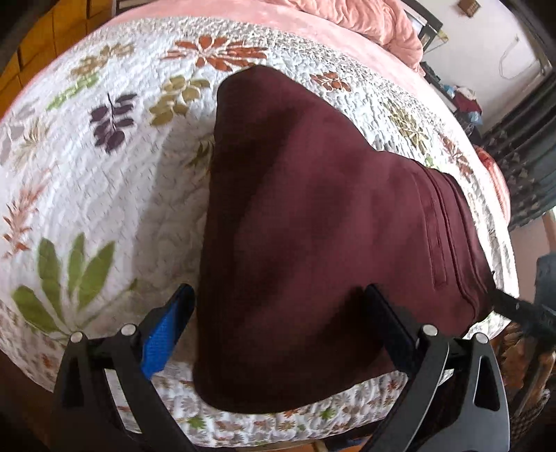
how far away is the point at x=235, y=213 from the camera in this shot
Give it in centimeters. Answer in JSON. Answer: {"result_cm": 9.9}
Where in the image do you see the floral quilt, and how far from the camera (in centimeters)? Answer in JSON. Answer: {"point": [104, 191], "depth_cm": 12.3}
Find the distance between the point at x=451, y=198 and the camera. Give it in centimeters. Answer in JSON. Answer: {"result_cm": 17.4}
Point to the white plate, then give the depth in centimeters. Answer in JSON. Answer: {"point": null, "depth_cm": null}
